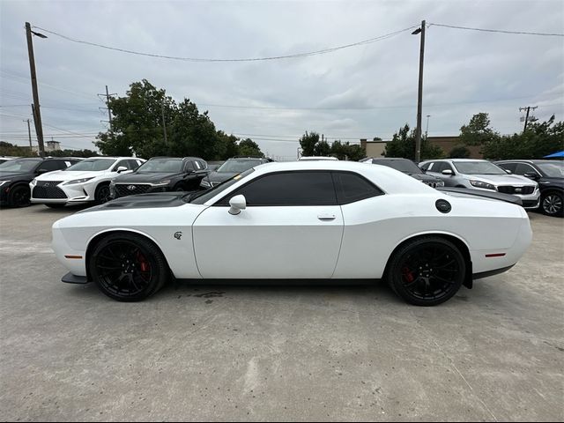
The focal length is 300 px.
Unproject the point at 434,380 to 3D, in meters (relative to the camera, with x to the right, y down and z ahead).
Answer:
(1.04, 1.14, 2.01)

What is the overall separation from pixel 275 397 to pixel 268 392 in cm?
6

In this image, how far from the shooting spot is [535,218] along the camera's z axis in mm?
7613

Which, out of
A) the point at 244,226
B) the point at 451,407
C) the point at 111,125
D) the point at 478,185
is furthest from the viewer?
the point at 111,125

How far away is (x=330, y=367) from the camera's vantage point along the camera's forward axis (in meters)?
2.13

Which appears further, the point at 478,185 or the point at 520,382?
the point at 478,185

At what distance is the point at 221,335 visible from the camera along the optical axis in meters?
2.52

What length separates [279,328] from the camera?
262 centimetres

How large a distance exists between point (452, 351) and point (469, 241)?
109 centimetres

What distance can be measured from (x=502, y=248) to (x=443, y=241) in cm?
62

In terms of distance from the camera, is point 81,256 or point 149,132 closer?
point 81,256

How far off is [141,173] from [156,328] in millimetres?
6617

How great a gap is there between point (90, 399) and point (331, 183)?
2.53 metres

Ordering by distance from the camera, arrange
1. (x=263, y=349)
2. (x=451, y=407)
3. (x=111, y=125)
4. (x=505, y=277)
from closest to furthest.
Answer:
1. (x=451, y=407)
2. (x=263, y=349)
3. (x=505, y=277)
4. (x=111, y=125)

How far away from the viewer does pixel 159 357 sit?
2242mm

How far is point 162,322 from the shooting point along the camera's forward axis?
8.91 feet

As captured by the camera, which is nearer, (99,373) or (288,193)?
(99,373)

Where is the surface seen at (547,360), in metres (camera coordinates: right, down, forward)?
(1.97, 1.11, 2.20)

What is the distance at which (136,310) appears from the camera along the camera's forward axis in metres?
2.92

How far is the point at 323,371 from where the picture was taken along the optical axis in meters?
2.09

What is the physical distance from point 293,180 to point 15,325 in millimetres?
2914

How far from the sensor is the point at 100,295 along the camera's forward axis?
10.7 feet

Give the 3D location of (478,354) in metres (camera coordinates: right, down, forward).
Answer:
(1.50, 1.10, 2.27)
